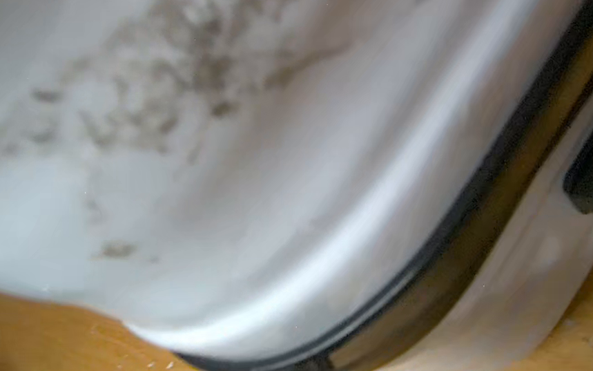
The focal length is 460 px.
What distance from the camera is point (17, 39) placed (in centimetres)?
4.5

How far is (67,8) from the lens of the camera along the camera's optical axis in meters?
0.044

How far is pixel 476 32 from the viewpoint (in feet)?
0.189

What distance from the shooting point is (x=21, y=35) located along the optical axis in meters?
0.044

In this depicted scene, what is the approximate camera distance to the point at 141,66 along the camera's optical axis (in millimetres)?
47

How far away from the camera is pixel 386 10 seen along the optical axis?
0.171ft

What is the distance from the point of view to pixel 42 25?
44 mm

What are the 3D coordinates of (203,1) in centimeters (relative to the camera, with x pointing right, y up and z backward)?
(-0.9, 1.7, -4.6)

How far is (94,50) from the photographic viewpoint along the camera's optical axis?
46 mm

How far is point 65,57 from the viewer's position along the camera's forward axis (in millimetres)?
46

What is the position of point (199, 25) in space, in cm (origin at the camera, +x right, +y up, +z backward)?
(-1.0, 1.5, -4.7)
